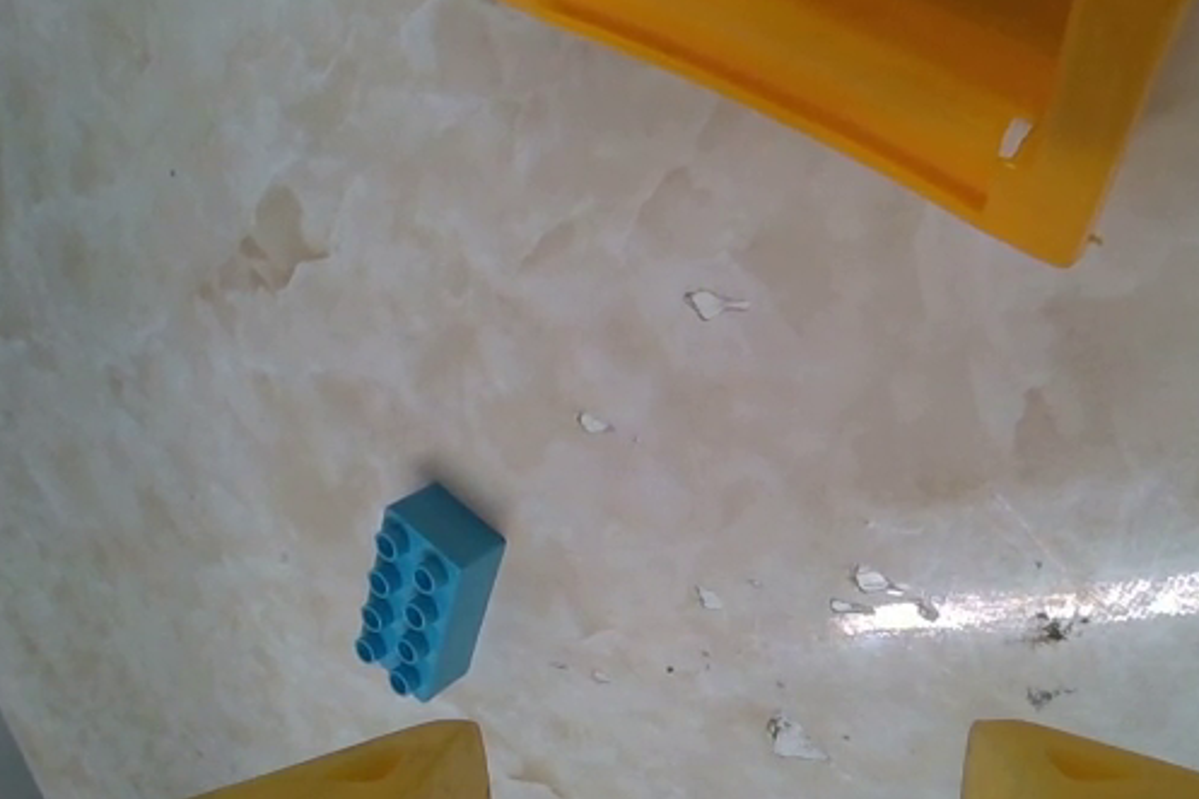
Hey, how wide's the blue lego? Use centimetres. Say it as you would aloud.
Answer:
four centimetres
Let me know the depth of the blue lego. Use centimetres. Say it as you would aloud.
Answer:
twenty-seven centimetres
